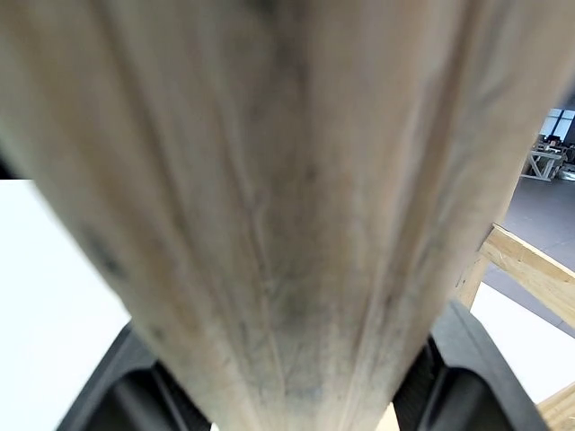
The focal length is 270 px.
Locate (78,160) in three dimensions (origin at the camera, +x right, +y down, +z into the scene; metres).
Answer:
(-0.048, -0.016, 0.060)

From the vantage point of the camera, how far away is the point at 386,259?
67 millimetres

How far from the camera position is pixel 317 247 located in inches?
2.54

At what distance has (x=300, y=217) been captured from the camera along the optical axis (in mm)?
62

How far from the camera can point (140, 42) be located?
5.6 cm

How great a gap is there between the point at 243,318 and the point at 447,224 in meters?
0.062

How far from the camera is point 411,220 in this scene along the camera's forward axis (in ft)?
0.225

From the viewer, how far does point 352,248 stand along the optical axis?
0.066 meters

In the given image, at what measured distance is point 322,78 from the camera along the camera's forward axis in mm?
62

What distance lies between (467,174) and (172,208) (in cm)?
8.3

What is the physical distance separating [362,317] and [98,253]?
67mm

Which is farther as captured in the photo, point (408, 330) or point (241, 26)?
point (408, 330)

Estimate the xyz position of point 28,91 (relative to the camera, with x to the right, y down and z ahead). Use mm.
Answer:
(-59, -31, 59)

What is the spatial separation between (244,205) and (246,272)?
0.053ft

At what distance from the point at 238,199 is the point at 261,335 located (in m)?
0.036

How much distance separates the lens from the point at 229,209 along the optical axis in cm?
6.2

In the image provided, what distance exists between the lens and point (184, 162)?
6.0 cm

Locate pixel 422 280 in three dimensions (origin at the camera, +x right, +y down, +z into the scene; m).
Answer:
(0.032, 0.012, 0.068)
